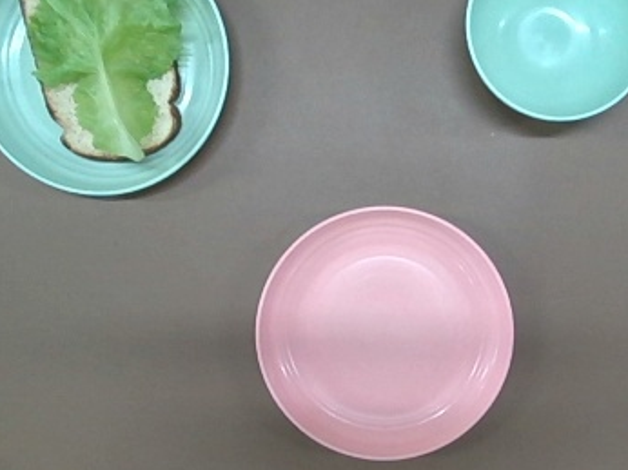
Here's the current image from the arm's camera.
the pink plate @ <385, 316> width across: 19.9 cm
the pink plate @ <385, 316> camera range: 56.5 cm
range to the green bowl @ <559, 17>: 53.4 cm
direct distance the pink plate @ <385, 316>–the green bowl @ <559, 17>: 26.7 cm
